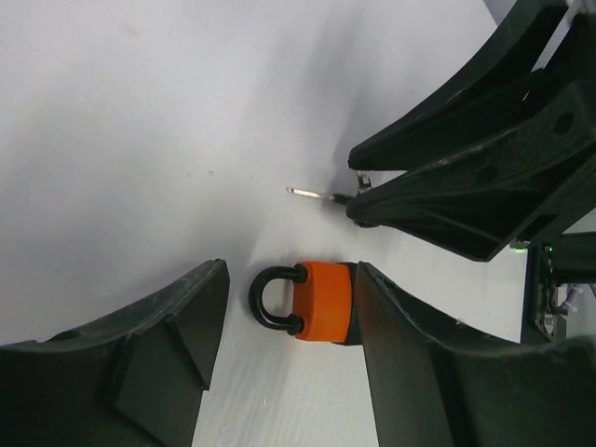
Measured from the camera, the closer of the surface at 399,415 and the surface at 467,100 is the surface at 399,415.
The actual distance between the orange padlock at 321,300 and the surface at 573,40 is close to 153 mm.
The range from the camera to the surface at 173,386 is 90 mm.
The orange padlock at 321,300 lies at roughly 189 mm from the camera.
